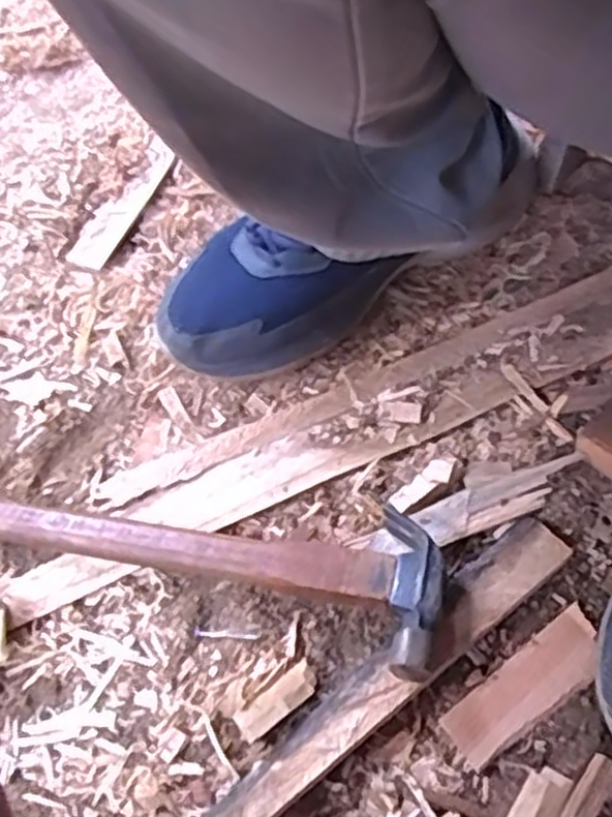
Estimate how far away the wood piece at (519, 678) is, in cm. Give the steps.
Endpoints: (457, 749), (594, 629)
Actual span ≈ 9.9 cm
Apparent span = √((594 − 457)² + (749 − 629)²) = 182 px
Focal length ≈ 790 px
Distance from the camera = focal length × actual span ÷ apparent span = 790 × 9.9 ÷ 182 = 43.0 cm
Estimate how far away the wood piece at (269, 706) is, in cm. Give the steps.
Endpoints: (240, 732), (314, 673)
Actual span ≈ 5.1 cm
Apparent span = √((314 − 240)² + (732 − 673)²) = 95 px
Distance from the camera = focal length × actual span ÷ apparent span = 790 × 5.1 ÷ 95 = 42.4 cm
